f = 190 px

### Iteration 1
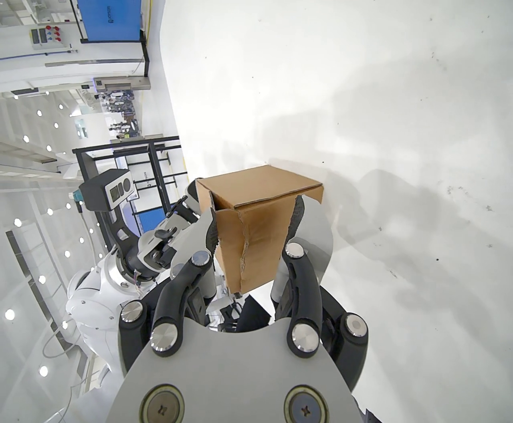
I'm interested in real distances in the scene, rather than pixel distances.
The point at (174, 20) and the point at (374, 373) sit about 0.594 m from each other.
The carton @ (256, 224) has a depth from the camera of 0.139 m.
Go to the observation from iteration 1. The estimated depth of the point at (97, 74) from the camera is 2.902 m.

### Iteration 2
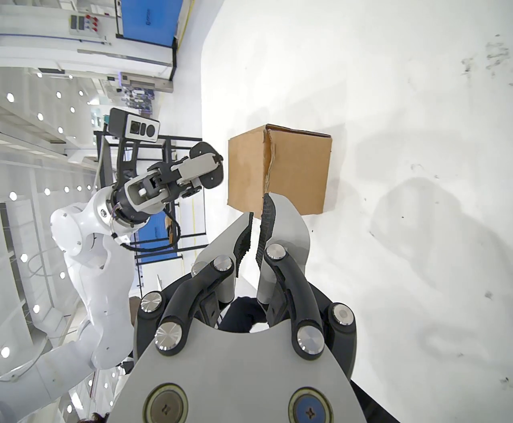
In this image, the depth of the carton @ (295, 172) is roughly 0.184 m.
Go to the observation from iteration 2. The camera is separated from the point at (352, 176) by 0.179 m.
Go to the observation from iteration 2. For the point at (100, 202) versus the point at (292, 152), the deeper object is the point at (100, 202).
